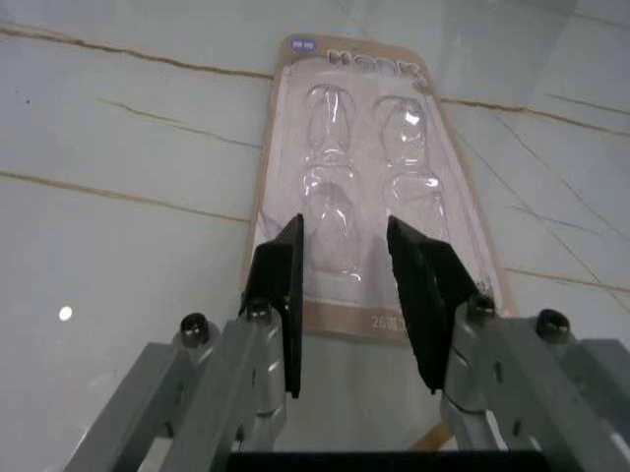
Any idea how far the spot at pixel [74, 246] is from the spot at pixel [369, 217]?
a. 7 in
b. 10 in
a.
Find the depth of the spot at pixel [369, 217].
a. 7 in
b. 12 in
a.
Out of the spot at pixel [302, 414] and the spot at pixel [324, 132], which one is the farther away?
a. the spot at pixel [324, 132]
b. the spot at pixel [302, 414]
a.
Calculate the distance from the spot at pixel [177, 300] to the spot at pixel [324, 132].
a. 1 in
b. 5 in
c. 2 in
b.
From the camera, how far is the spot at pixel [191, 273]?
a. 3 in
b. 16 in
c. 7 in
c.
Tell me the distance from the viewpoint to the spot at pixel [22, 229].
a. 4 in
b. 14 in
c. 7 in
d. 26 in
c.
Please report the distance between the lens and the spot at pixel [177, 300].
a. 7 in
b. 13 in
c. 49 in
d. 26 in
a.
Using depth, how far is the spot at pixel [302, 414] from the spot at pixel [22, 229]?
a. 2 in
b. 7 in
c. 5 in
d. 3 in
b.
